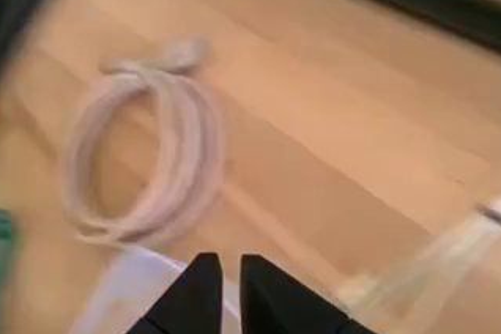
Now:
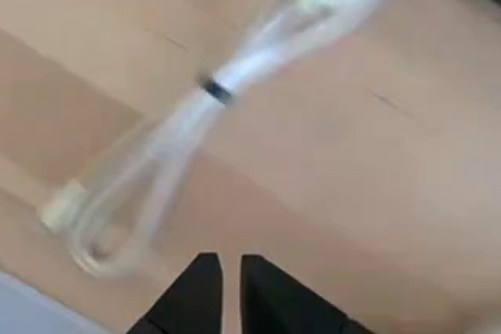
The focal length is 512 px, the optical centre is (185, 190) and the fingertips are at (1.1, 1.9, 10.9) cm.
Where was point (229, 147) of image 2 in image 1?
out of view
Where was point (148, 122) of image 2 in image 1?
[434, 236]
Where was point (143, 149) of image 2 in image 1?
[429, 256]
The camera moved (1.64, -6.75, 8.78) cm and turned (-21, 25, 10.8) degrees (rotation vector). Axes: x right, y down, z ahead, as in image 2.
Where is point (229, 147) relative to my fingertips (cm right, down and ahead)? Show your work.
Match in image 1: out of view, so can't triangulate
Estimated depth ~ 20.4 cm
Right of the camera = (x - centre x) * depth / focal length = (229 - 185) * 20.4 / 512 = 1.8 cm
Down from the camera = (y - centre y) * depth / focal length = (147 - 190) * 20.4 / 512 = -1.7 cm
Offset = (right, down, depth) - fingertips = (1.8, -1.7, 20.4) - (1.1, 1.9, 10.9) = (0.7, -3.6, 9.5) cm
Would closing now pinch that exact spot? no
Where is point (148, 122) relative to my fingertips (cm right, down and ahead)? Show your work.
Match in image 1: (434, 236)
Lens distortion: small
Without the rotation = (434, 236) rotated by (21, -25, -10.8) degrees = (184, 23)
Disparity in y = 23 - 122 = -99 px
Pixels from centre = 23 - 190 = -167 px
Depth = (focal length * move down - pixels from centre * move ahead) / disparity = (512 * (-6.75) - (-167) * 8.78) / (-99) = (-3456 - (-1466.26)) / (-99) = -1989.74 / (-99) = 20.1 cm
Right of the camera = (x - centre x) * depth / focal length = (148 - 185) * 20.1 / 512 = -1.5 cm
Down from the camera = (y - centre y) * depth / focal length = (122 - 190) * 20.1 / 512 = -2.7 cm
Offset = (right, down, depth) - fingertips = (-1.5, -2.7, 20.1) - (1.1, 1.9, 10.9) = (-2.6, -4.6, 9.2) cm
Would closing now pinch that exact spot? no
